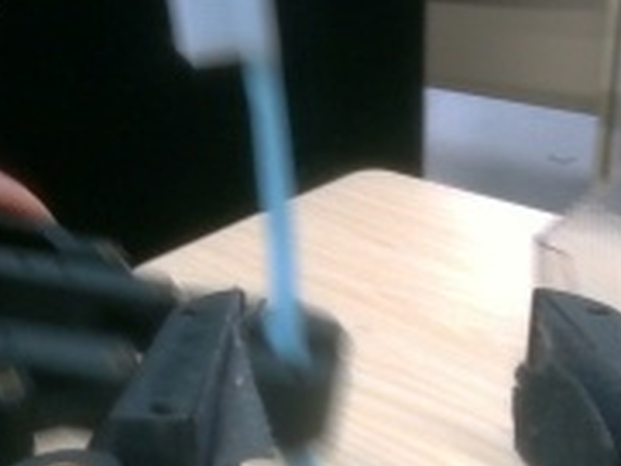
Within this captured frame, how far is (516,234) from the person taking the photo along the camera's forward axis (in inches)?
21.03

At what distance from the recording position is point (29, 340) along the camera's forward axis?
159 millimetres

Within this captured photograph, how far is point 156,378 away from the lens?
76 mm

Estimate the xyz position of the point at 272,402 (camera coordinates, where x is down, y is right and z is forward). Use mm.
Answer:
(36, -8, 156)

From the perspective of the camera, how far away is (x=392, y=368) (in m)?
0.400

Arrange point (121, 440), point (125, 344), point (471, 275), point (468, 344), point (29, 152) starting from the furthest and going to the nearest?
point (29, 152), point (471, 275), point (468, 344), point (125, 344), point (121, 440)

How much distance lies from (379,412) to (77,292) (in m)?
0.218

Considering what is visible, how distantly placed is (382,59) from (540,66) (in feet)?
1.871

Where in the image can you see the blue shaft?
(283, 231)

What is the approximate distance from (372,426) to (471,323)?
0.348 feet

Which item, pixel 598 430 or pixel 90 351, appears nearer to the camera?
pixel 598 430

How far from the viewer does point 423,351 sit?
412mm

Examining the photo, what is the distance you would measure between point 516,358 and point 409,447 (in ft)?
0.302

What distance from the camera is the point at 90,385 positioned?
15.0cm

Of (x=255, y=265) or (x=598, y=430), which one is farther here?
(x=255, y=265)

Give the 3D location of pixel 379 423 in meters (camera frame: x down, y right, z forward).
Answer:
(0.094, 0.034, 0.360)

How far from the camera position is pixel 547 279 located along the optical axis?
0.294 m

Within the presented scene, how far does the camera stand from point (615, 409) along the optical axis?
7.4 centimetres
